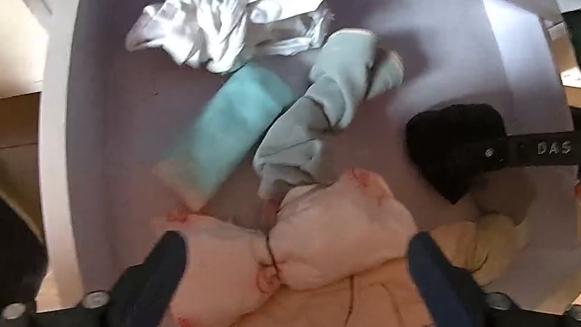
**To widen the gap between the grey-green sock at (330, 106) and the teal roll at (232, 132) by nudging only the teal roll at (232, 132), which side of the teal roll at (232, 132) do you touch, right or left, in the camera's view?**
right

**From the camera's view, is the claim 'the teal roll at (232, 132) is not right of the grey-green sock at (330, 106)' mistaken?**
no

